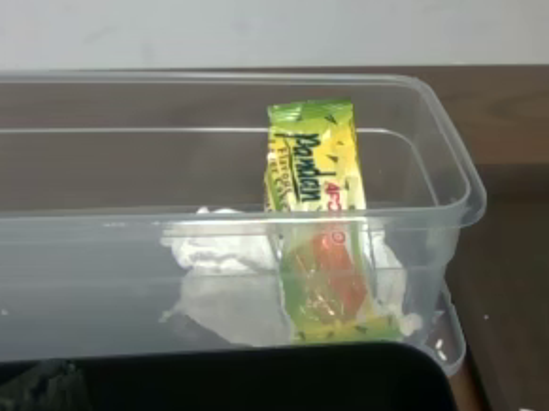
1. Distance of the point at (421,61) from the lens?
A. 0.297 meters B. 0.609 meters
B. 0.609 meters
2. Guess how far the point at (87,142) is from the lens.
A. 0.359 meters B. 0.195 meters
A. 0.359 meters
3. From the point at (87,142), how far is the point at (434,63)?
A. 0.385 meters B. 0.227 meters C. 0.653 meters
A. 0.385 meters
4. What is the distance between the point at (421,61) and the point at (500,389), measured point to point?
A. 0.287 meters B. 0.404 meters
B. 0.404 meters
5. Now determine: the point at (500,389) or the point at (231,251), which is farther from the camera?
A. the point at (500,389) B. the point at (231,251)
A. the point at (500,389)
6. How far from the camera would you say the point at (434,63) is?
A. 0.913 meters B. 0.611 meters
B. 0.611 meters
